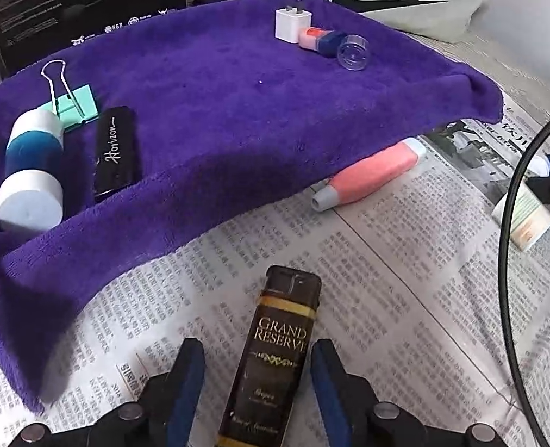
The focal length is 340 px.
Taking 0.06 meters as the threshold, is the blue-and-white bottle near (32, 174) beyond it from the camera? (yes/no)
yes
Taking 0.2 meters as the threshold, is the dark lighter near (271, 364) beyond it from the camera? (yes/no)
no
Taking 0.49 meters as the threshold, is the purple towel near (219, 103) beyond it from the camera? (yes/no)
no
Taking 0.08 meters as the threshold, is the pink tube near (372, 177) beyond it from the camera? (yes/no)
yes
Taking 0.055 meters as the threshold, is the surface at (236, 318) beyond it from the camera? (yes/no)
yes
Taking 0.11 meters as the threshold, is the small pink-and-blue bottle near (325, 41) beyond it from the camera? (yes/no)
yes
